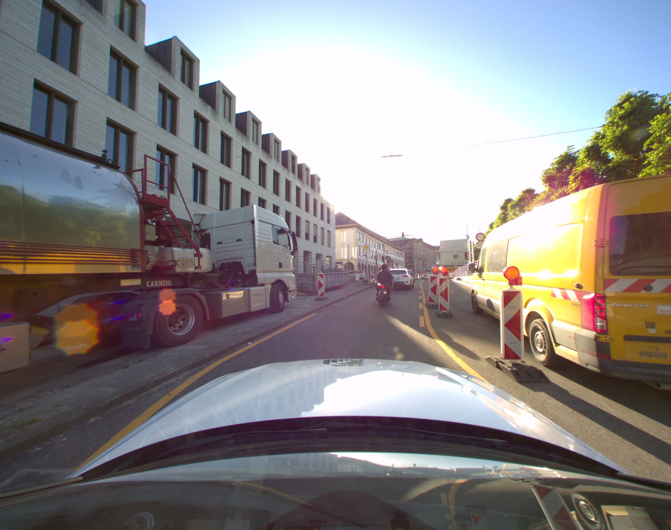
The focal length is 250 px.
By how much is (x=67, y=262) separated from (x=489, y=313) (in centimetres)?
606

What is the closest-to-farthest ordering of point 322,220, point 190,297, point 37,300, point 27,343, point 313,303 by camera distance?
point 27,343
point 37,300
point 190,297
point 313,303
point 322,220

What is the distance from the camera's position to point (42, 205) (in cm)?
325

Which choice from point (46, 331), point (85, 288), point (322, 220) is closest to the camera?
point (46, 331)

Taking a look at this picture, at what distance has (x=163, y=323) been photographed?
14.9 ft

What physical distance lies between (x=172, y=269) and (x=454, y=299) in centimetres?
1103

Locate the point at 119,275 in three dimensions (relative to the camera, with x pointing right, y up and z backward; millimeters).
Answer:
(-4084, -221, -4643)

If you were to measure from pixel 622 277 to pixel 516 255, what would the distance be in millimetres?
1987

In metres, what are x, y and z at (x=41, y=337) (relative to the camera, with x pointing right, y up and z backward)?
(-3.71, -0.90, -3.11)

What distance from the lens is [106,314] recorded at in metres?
4.57

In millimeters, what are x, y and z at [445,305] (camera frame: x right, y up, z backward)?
(4054, -1610, -9697)

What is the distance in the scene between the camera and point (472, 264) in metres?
7.90

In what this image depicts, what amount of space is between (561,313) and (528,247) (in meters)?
1.13

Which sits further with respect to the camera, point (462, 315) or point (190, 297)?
point (462, 315)

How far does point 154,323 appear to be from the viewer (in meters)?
4.40

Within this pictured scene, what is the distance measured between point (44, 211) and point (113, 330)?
2.59 meters

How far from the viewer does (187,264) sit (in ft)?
17.5

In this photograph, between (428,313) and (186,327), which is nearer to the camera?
(186,327)

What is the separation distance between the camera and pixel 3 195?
2.95m

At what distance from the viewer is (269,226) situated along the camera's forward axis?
327 inches

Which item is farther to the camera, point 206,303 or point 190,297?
point 206,303

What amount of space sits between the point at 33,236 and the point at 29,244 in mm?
112

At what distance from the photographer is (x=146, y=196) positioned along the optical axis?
4.60m
